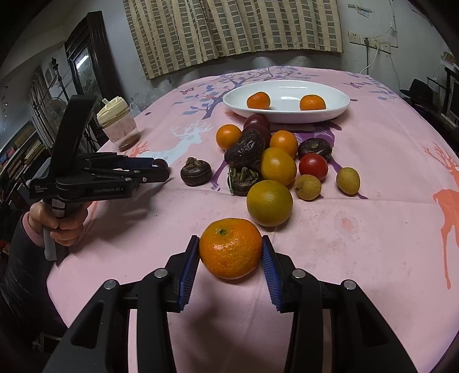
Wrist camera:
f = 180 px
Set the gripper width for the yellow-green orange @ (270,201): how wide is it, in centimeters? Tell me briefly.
Roughly 3.7 cm.
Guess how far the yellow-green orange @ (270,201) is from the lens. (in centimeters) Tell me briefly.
About 13.0 cm.
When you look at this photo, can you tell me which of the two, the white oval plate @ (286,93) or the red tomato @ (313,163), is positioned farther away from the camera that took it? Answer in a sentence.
I'd go with the white oval plate.
